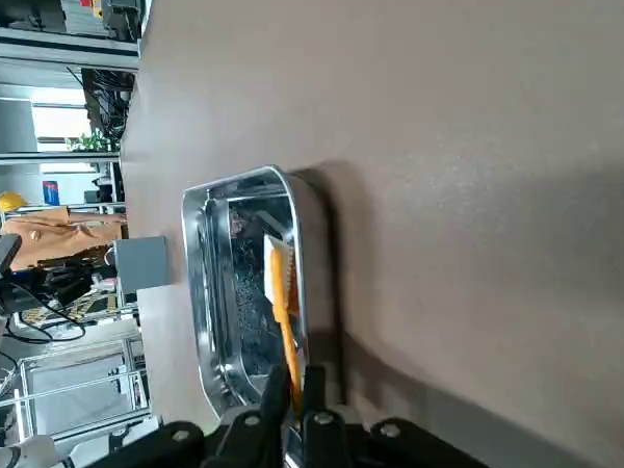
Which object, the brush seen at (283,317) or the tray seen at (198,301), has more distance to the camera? The tray is further away.
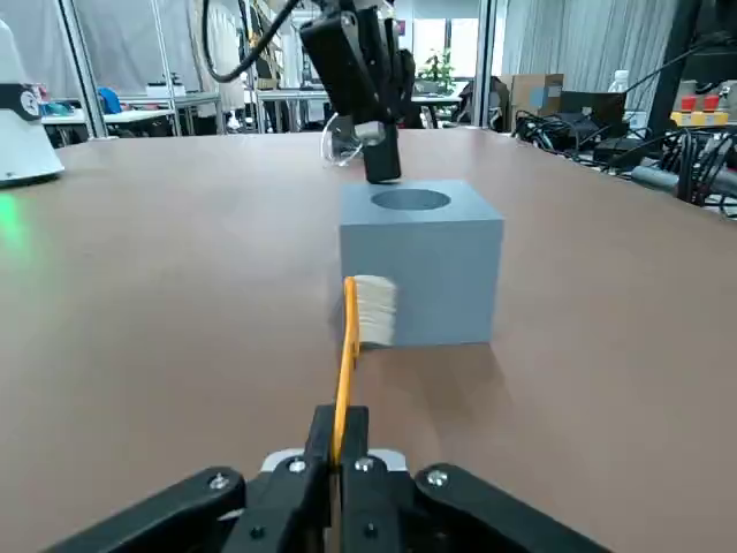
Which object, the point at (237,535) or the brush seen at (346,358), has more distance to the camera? The brush seen at (346,358) is further away.
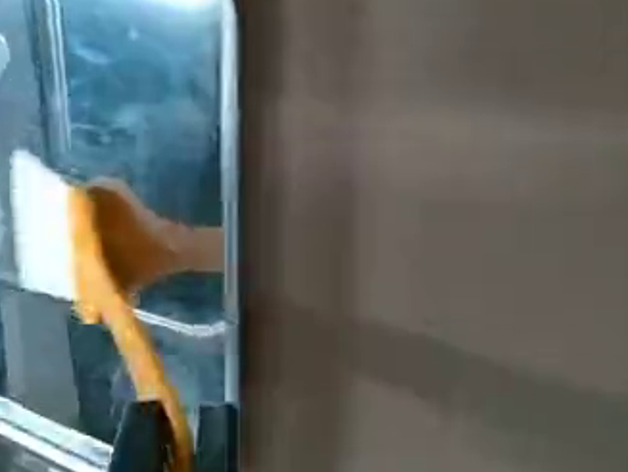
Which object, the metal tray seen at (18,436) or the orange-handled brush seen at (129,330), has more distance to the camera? The metal tray is further away.
